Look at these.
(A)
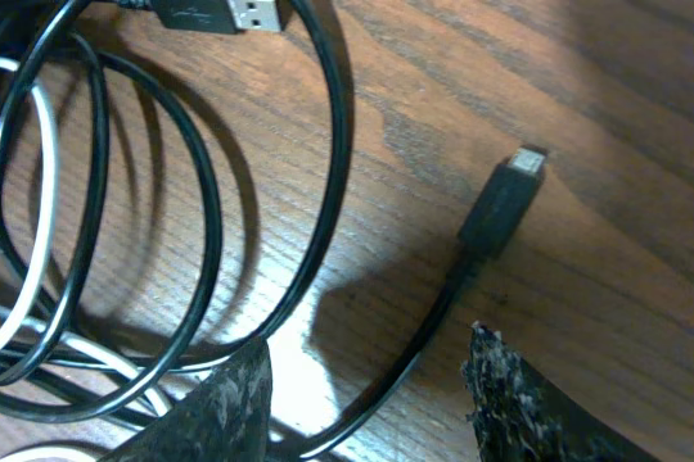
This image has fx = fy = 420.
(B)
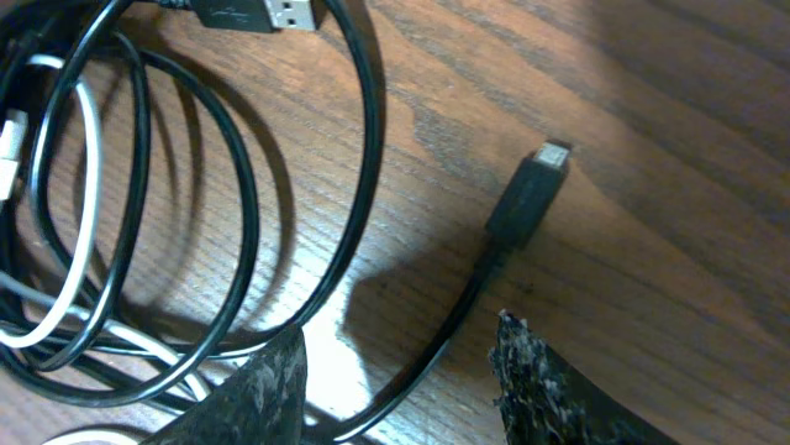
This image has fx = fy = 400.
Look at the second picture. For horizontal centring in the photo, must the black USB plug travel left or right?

left

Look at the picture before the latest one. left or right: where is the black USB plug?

right

